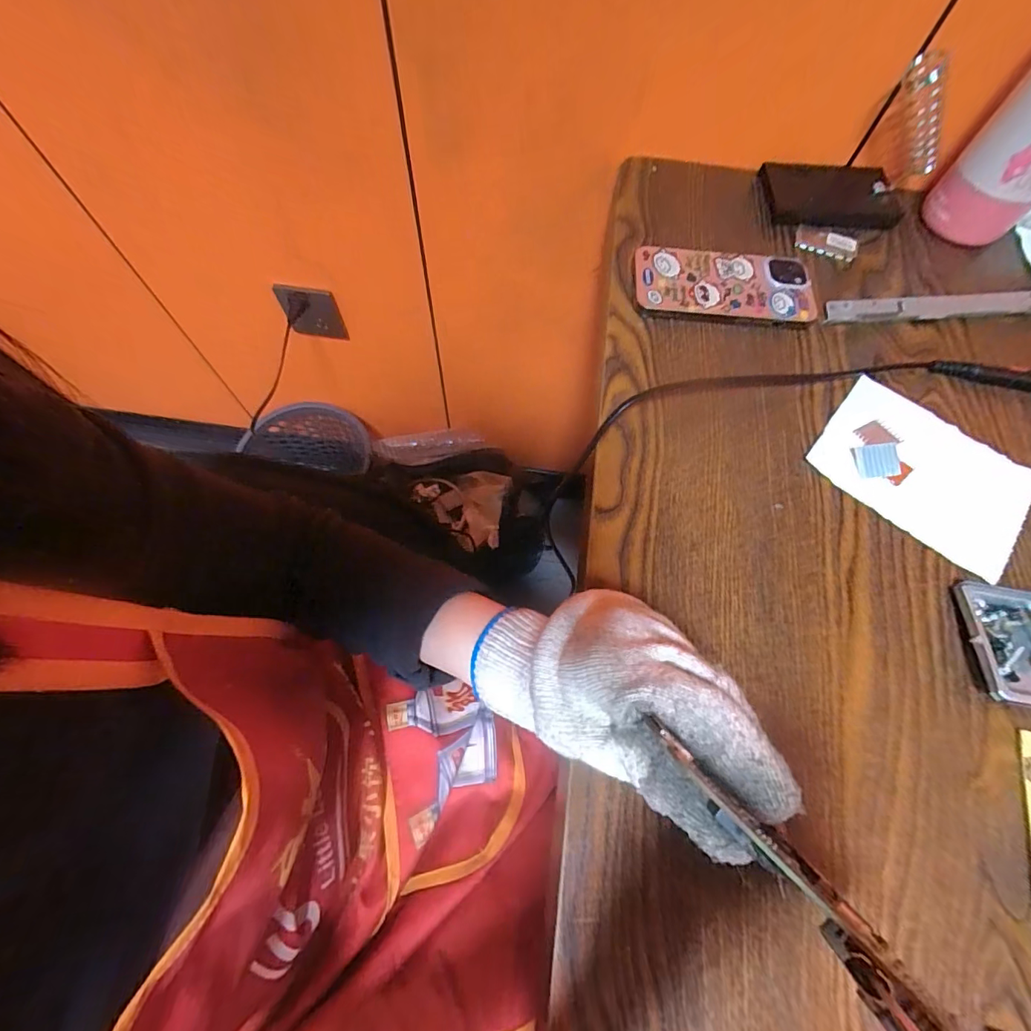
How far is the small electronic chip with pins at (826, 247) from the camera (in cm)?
39.2
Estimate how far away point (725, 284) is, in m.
0.357
